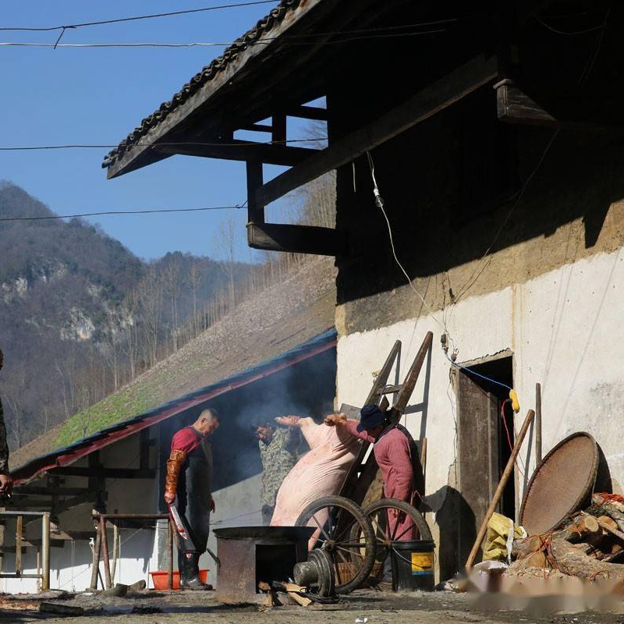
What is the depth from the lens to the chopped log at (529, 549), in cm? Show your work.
Edge pixels: (512, 555), (543, 539)
Physical size across the view ≈ 24.3 cm
Size in pixels = √((543 − 512)² + (555 − 539)²) = 35 px
Focal length ≈ 1100 px
Distance = focal length × physical size ÷ size in pixels = 1100 × 24.3 ÷ 35 = 763.7 cm
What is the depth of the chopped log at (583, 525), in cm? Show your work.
Edge pixels: (569, 527), (599, 527)
Physical size across the view ≈ 20.0 cm
Size in pixels = 599 − 569 = 30 px
Distance = focal length × physical size ÷ size in pixels = 1100 × 20.0 ÷ 30 = 733.3 cm
